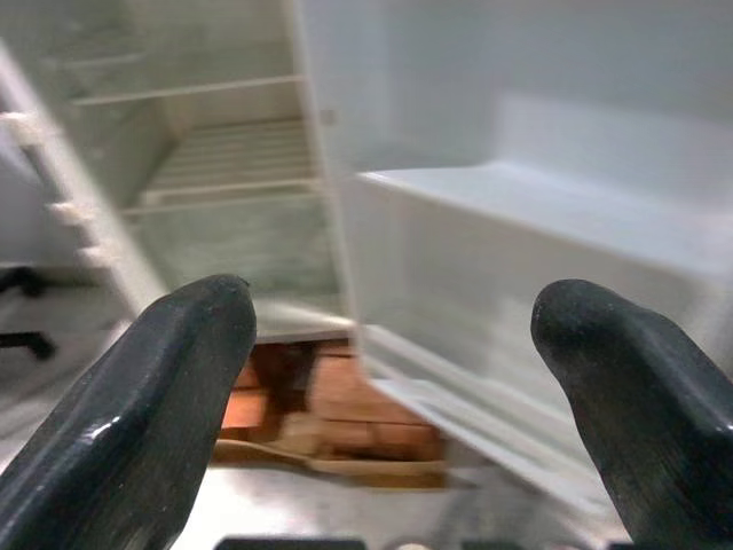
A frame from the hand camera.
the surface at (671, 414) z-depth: 6.3 cm
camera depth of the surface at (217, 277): 9.2 cm
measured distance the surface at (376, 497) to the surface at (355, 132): 66.4 cm
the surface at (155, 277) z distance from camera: 80.8 cm
